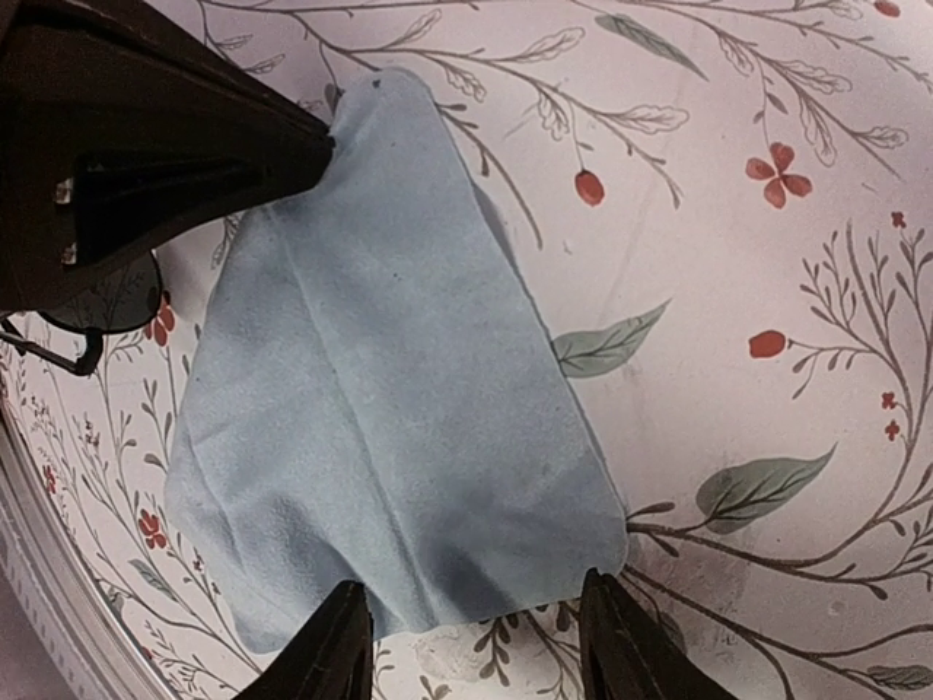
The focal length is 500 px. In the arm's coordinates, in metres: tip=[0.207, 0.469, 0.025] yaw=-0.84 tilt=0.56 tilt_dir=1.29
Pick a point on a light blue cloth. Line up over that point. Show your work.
Light blue cloth: pixel (384, 433)
Going straight down, the gripper lands at: (493, 576)
Offset right in the image ≈ -0.025 m
Offset up in the image ≈ 0.034 m
Image right, in the arm's axes = (cos(yaw), sin(yaw)) = (cos(-0.84), sin(-0.84)) = (0.667, -0.745)
Image up, in the arm's axes = (-sin(yaw), cos(yaw)) = (0.745, 0.667)
Move = offset right × image right + offset up × image up = -0.025 × (0.667, -0.745) + 0.034 × (0.745, 0.667) = (0.009, 0.041) m
Goal = tip + move = (0.207, 0.469) + (0.009, 0.041) = (0.216, 0.510) m
Length of the move = √(0.009² + 0.041²) = 0.042 m
Lined up before the move (within 0.02 m)? 0.042 ≥ 0.02, so no
